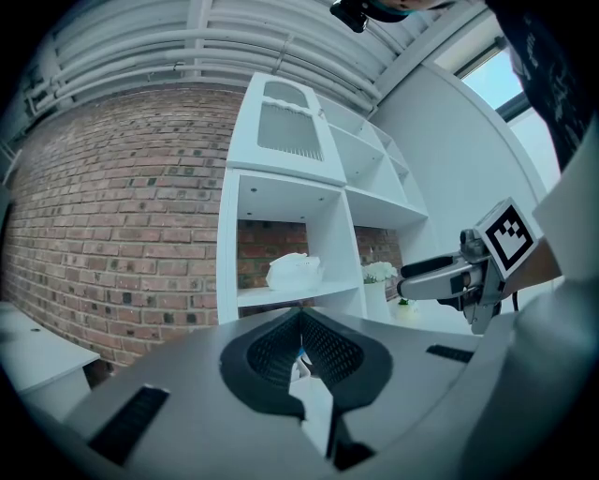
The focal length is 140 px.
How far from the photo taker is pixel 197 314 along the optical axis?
0.383 m

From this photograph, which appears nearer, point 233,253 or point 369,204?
point 233,253

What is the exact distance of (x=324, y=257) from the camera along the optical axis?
1.397ft

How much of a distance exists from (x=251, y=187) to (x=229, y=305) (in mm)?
242

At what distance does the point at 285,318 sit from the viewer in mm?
90

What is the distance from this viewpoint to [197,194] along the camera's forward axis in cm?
48.2

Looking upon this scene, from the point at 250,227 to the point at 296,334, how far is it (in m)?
0.498

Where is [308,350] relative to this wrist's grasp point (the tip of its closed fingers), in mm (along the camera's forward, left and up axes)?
(-17, 1, -32)

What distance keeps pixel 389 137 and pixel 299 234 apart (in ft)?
3.206

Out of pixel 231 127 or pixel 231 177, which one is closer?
pixel 231 177

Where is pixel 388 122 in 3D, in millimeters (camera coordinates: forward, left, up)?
(1053, -916, 1197)

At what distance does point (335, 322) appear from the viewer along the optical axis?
80 millimetres

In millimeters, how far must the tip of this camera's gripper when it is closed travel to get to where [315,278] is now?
150

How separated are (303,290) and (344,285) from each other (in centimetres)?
9.3

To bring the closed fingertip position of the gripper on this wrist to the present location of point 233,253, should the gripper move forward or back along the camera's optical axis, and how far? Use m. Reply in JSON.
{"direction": "forward", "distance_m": 0.105}

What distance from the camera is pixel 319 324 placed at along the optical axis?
0.082 metres

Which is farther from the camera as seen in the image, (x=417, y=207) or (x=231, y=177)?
(x=417, y=207)

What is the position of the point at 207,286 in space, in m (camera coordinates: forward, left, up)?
(0.423, 0.316, -0.162)

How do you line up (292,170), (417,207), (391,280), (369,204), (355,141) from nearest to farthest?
1. (292,170)
2. (369,204)
3. (355,141)
4. (417,207)
5. (391,280)

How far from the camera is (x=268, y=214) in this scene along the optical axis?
44.2 cm

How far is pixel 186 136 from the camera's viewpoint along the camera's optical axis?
1.671ft

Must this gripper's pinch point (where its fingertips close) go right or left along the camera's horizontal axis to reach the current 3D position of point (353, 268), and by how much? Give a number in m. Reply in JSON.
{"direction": "right", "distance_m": 0.119}

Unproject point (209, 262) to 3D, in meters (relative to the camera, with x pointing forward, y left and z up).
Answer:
(0.445, 0.318, -0.084)

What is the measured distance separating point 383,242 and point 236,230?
94.6 cm

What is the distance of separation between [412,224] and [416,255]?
193mm

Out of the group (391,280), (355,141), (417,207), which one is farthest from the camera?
(391,280)

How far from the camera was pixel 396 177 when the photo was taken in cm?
57.2
